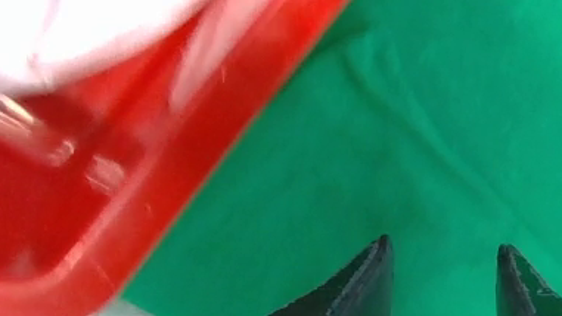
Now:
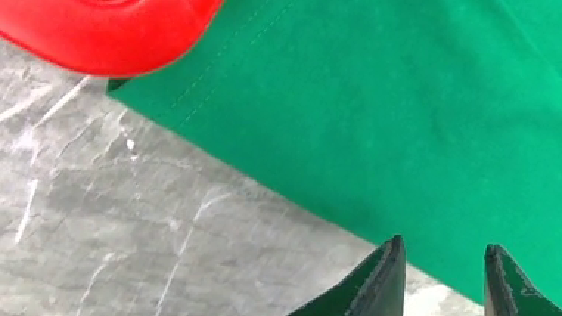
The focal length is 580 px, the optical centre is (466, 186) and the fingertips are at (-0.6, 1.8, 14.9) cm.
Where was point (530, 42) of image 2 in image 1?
[501, 206]
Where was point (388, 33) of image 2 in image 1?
[355, 200]
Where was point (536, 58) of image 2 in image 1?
[506, 221]
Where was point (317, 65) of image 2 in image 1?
[280, 238]
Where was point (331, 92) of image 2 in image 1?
[291, 260]
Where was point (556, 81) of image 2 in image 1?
[528, 241]
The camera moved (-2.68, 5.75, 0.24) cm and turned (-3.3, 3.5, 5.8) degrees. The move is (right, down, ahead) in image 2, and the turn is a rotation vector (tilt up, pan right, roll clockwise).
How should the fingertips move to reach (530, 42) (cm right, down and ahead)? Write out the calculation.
Same point in image 1: (501, 206)
Lens distortion: small
Corrected for the turn = (501, 206) rotated by (3.3, -3.5, -5.8) degrees = (466, 171)
Disparity in y = 171 - 42 = 129 px
Pixels from centre = 171 - 186 = -15 px
Depth = (focal length * move down - pixels from centre * move ahead) / disparity = (580 * 5.75 - (-15) * 0.24) / 129 = (3335 - (-3.6)) / 129 = 3338.6 / 129 = 25.9 cm
Right of the camera = (x - centre x) * depth / focal length = (530 - 466) * 25.9 / 580 = 2.9 cm
Down from the camera = (y - centre y) * depth / focal length = (42 - 186) * 25.9 / 580 = -6.4 cm
From the fingertips = (right, down, depth) - fingertips = (2.9, -6.4, 25.9) - (-0.6, 1.8, 14.9) = (3.5, -8.2, 11.0) cm
Would closing now pinch that exact spot? no
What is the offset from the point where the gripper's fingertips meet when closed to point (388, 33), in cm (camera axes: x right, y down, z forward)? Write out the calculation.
Same point in image 1: (355, 200)
Lens distortion: small
Corrected for the turn = (355, 200) rotated by (3.3, -3.5, -5.8) degrees = (318, 180)
Disparity in y = 180 - 33 = 147 px
Pixels from centre = 180 - 186 = -6 px
Depth = (focal length * move down - pixels from centre * move ahead) / disparity = (580 * 5.75 - (-6) * 0.24) / 147 = (3335 - (-1.44)) / 147 = 3336.44 / 147 = 22.7 cm
Right of the camera = (x - centre x) * depth / focal length = (388 - 466) * 22.7 / 580 = -3.1 cm
Down from the camera = (y - centre y) * depth / focal length = (33 - 186) * 22.7 / 580 = -6.0 cm
From the fingertips = (right, down, depth) - fingertips = (-3.1, -6.0, 22.7) - (-0.6, 1.8, 14.9) = (-2.5, -7.8, 7.8) cm
Would closing now pinch that exact spot? no
